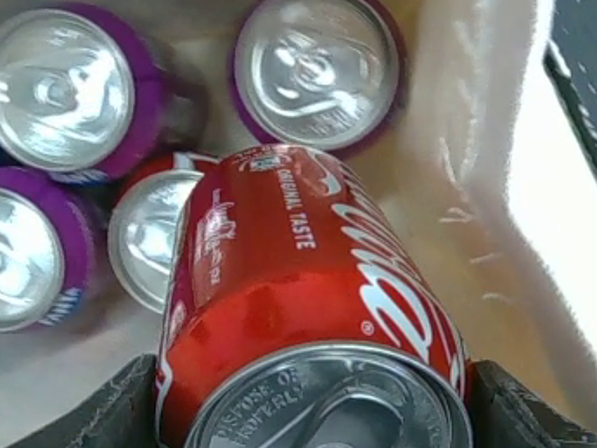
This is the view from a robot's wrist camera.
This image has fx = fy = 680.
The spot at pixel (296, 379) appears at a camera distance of 0.112 m.
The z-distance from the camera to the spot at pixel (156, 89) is 0.252 m.
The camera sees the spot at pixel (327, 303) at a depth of 0.117 m.
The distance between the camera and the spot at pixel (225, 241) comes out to 0.143 m.
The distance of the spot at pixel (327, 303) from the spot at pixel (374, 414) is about 0.021 m.
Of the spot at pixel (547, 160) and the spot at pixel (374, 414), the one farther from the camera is the spot at pixel (547, 160).
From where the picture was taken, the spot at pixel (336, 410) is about 0.114 m away.
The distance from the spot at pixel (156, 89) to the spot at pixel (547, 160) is 0.203 m.
